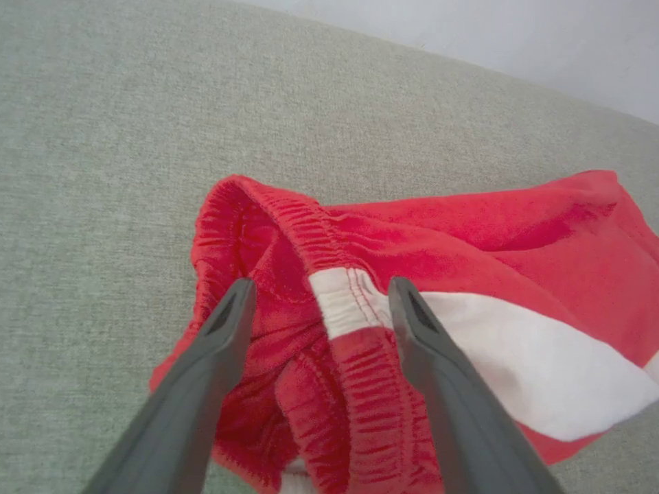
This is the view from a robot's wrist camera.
| measured distance the elastic waistband at x=372, y=405 to point x=478, y=293 | 5.1 centimeters |
| closest between point x=533, y=27 and the elastic waistband at x=372, y=405 | The elastic waistband at x=372, y=405 |
| distance camera to point x=478, y=293 | 11.3 centimeters |
| spatial distance point x=566, y=151 to point x=616, y=27 | 30.2 centimeters |
